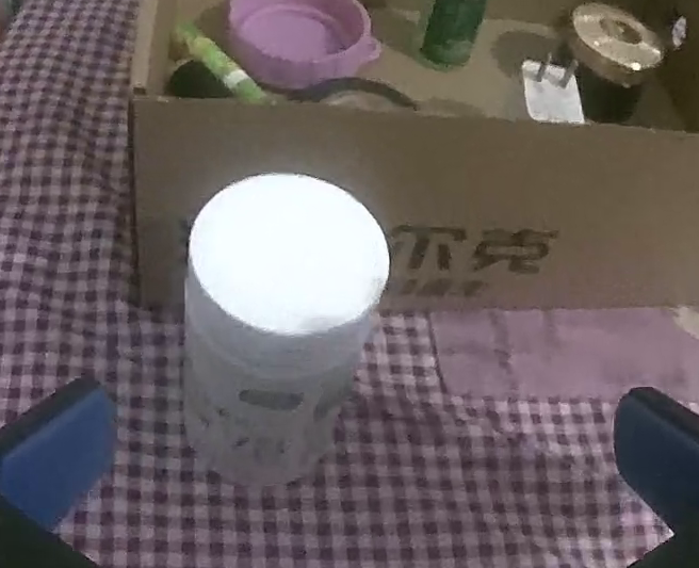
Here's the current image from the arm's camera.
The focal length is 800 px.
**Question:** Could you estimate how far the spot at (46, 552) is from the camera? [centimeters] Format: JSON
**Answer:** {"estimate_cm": 7}

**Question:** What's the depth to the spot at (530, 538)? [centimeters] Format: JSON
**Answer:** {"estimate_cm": 29}

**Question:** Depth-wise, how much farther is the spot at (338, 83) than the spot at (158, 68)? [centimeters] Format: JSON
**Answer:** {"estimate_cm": 12}

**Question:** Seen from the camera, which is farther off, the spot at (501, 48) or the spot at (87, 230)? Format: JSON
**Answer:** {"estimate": "spot at (501, 48)"}

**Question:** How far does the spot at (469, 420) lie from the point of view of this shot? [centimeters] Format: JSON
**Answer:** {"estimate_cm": 31}

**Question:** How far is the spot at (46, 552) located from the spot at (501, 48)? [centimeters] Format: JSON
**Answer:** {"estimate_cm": 43}

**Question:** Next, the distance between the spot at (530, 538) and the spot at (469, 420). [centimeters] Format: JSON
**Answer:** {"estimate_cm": 5}

